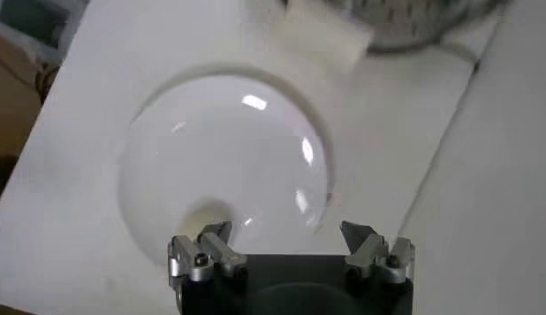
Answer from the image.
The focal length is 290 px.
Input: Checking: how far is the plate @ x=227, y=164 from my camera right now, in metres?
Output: roughly 0.446 metres
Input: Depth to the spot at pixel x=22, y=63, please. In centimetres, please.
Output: roughly 84.9 centimetres
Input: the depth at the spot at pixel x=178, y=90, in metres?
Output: roughly 0.418 metres
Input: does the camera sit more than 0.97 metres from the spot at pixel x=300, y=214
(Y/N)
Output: N
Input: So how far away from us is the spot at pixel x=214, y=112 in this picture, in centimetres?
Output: roughly 43.3 centimetres
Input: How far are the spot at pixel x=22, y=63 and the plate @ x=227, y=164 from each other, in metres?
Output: roughly 0.831 metres
